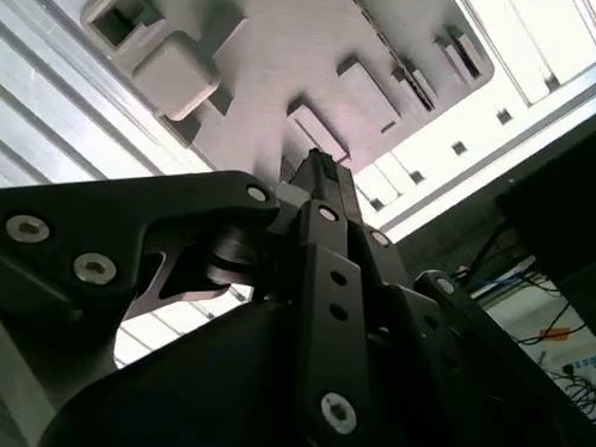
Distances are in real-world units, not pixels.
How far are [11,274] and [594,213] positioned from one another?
4.049 ft

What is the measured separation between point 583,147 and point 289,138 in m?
1.14

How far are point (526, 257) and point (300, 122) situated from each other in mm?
1008

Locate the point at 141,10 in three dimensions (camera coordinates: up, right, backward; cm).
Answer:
(14.1, -10.3, -30.6)

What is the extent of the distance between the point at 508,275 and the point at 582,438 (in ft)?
3.86

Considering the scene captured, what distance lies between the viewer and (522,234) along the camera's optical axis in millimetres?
1212

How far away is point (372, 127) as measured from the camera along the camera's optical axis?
0.36 meters

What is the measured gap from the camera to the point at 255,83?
0.34 metres

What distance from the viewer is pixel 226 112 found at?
1.146 ft

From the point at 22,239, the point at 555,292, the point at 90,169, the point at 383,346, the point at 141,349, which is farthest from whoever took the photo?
the point at 555,292

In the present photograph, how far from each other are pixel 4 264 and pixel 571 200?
1.30m

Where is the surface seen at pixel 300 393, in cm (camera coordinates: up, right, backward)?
(-2.4, 0.0, -6.7)

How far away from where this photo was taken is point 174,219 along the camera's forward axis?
0.10m

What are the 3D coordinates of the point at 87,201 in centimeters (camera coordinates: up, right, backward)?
(0.4, -3.9, -8.8)

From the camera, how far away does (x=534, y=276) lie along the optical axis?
125.1cm

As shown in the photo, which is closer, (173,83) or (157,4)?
(173,83)

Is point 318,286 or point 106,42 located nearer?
point 318,286

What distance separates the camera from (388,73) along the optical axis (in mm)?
334

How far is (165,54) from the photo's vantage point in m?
0.20

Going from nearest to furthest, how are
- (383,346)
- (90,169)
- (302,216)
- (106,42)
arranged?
(383,346), (302,216), (106,42), (90,169)

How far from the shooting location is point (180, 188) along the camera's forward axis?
10.5 centimetres

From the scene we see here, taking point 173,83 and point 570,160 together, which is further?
point 570,160

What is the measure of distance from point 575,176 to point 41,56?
1222 mm
